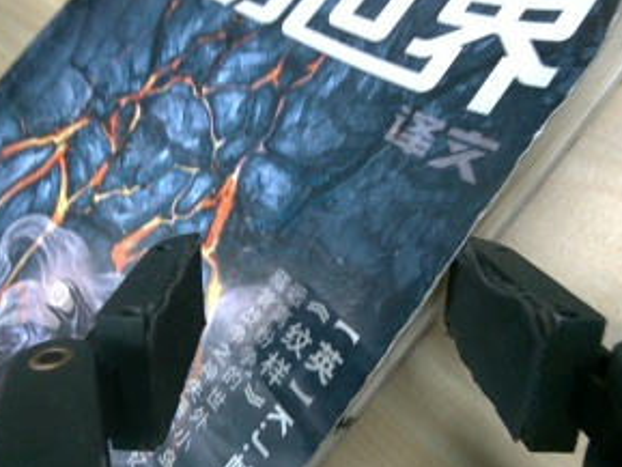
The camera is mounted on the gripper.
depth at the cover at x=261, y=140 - 13.7 centimetres.
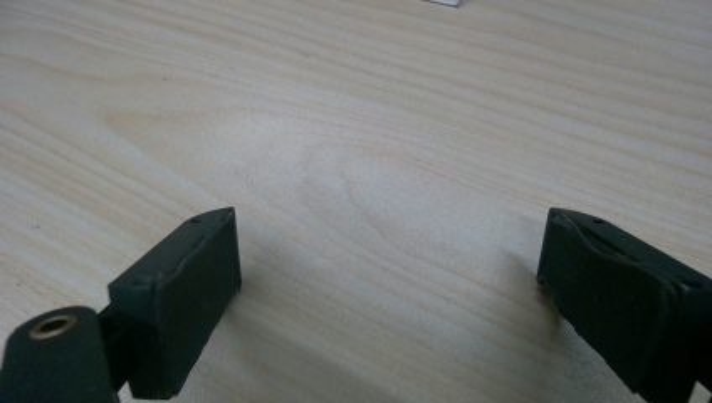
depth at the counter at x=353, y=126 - 12.8 centimetres.
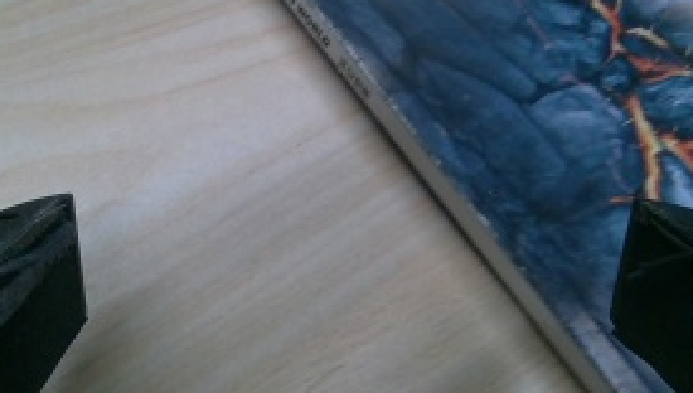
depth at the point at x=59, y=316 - 7.7 centimetres.
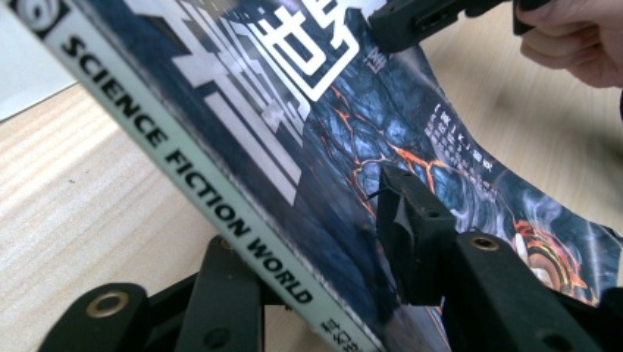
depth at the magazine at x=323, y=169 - 9.8 centimetres.
